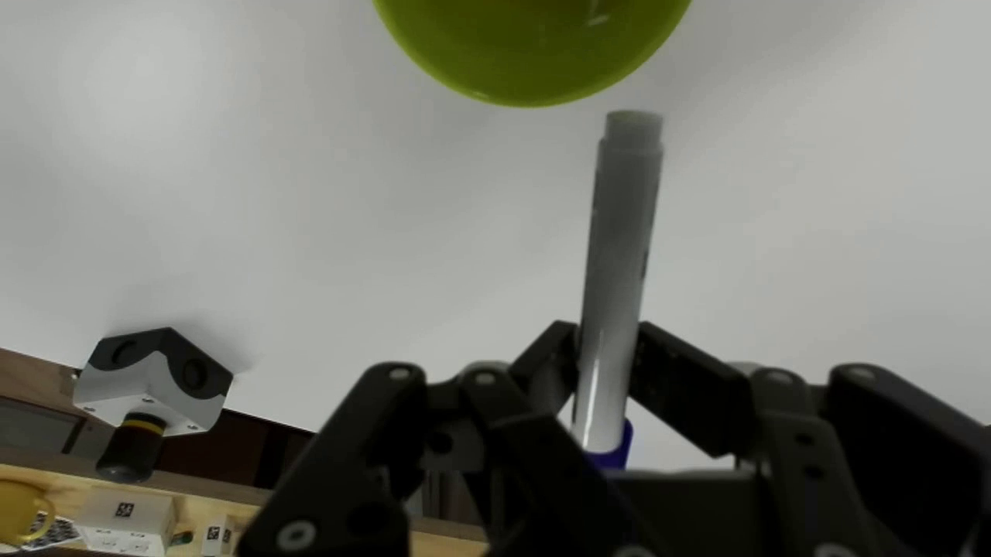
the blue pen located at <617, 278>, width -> 1.5cm
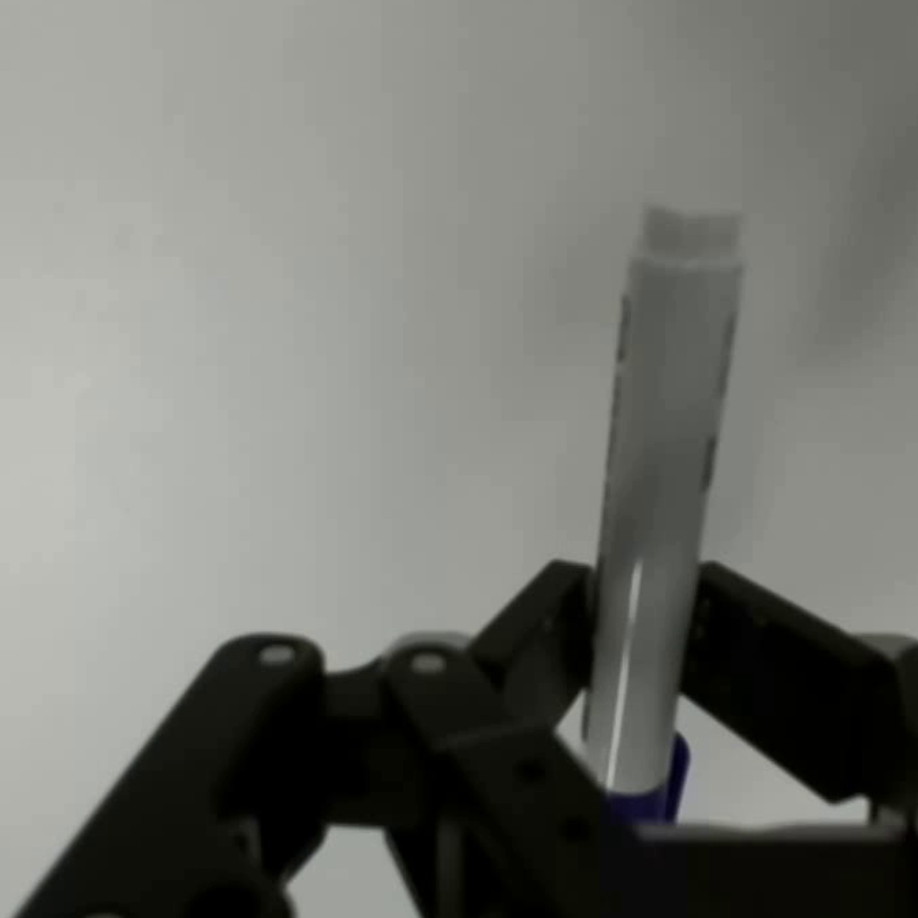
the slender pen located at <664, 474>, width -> 1.5cm
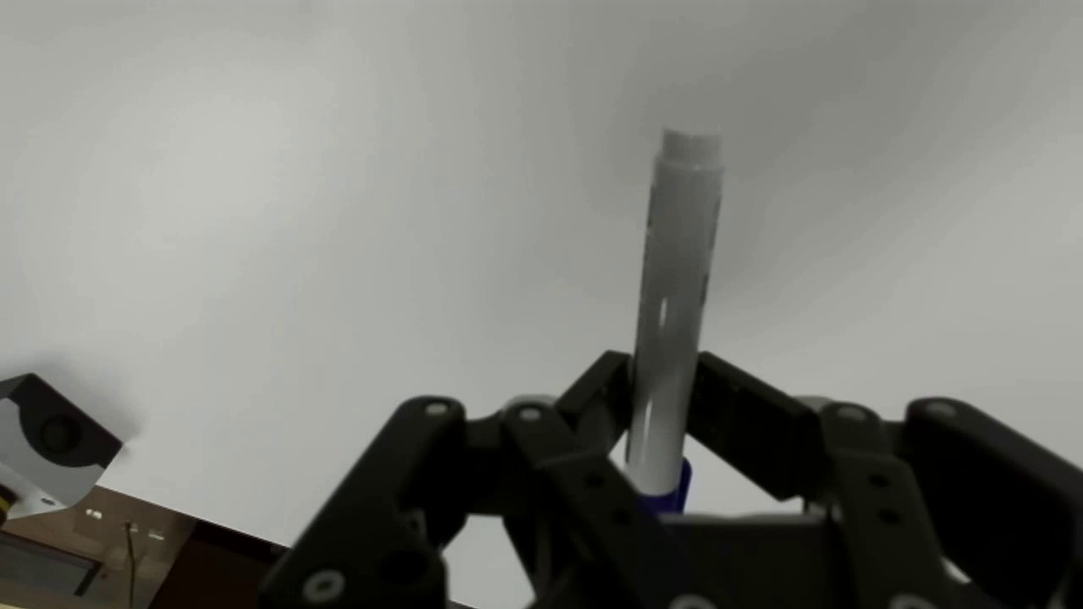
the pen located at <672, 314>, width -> 1.6cm
